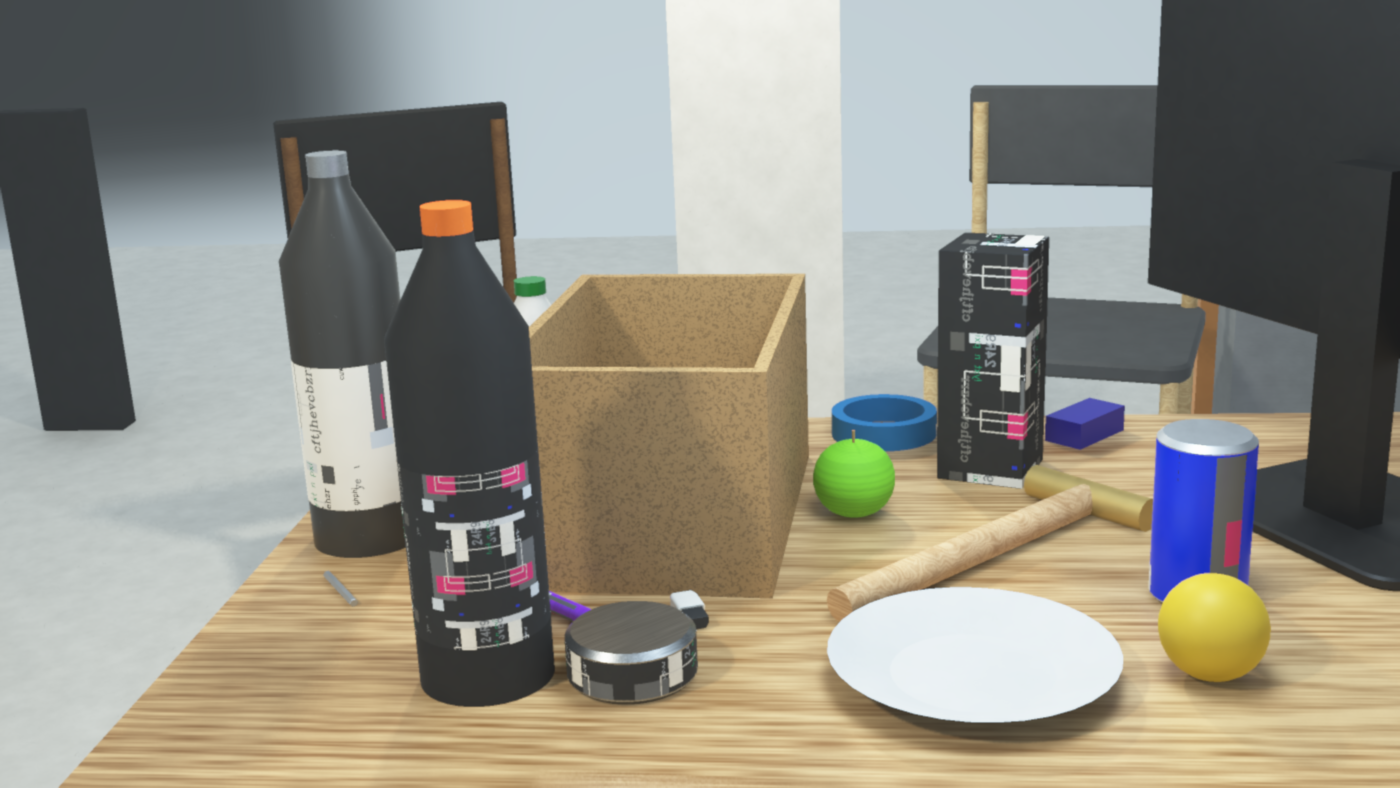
(1) Pick the nearer of the ball @ <1214, 627> and the point at <392, 559>. Tell me briefly.
Solution: The ball @ <1214, 627> is nearer.
(2) For this photo, is the plate @ <975, 654> or the point at <1056, 341> closer to the camera? Tell me briefly.
Solution: Going with the plate @ <975, 654>.
(3) Work out how far the bottle @ <469, 473> is from the camera's viewpoint. Tell me briefly.
Solution: Around 90.2 cm.
